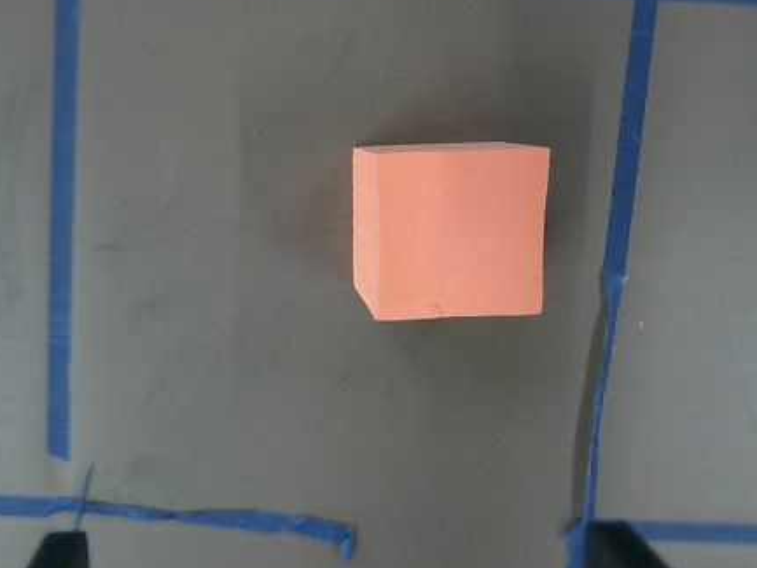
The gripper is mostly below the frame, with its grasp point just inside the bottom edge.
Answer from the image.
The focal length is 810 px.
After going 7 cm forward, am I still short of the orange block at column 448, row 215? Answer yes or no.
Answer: yes
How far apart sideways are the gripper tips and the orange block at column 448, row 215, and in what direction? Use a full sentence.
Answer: The sideways correction needed to align the end effector with the orange block at column 448, row 215 is 4.9 cm right.
